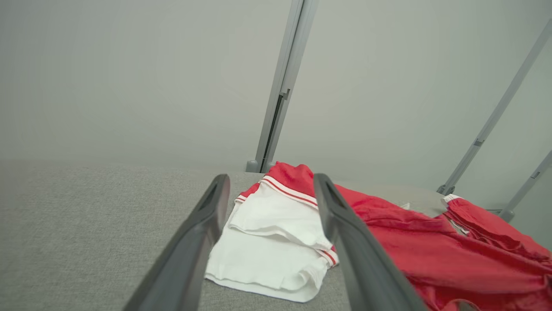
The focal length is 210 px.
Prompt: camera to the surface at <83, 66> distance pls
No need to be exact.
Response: I'd say 50 cm.

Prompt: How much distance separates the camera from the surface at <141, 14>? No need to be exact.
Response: Approximately 48 cm.

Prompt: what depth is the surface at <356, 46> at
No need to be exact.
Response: Its depth is about 64 cm.

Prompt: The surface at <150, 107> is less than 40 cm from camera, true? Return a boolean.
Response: False

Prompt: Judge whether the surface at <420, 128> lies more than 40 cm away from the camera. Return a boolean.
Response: True

